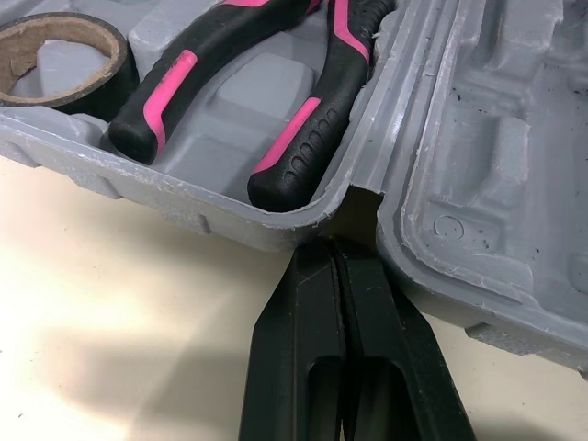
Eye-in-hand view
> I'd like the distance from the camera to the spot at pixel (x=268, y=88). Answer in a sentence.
Relative to the camera, the spot at pixel (x=268, y=88) sits at a depth of 0.111 m.
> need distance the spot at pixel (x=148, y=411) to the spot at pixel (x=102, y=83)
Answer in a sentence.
A string stretched from the spot at pixel (x=148, y=411) to the spot at pixel (x=102, y=83) would measure 0.083 m.
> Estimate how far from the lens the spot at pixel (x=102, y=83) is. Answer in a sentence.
The camera sees the spot at pixel (x=102, y=83) at a depth of 0.095 m.
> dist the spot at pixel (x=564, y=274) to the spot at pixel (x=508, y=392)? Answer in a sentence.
The actual distance between the spot at pixel (x=564, y=274) and the spot at pixel (x=508, y=392) is close to 0.032 m.
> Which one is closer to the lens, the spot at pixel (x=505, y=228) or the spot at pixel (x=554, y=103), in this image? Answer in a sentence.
Of the spot at pixel (x=505, y=228) and the spot at pixel (x=554, y=103), the shallower in depth is the spot at pixel (x=505, y=228).
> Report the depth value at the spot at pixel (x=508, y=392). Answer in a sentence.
The estimated depth of the spot at pixel (x=508, y=392) from the camera is 0.085 m.
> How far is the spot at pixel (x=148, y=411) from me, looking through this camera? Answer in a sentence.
Looking through the camera, the spot at pixel (x=148, y=411) is about 0.084 m away.
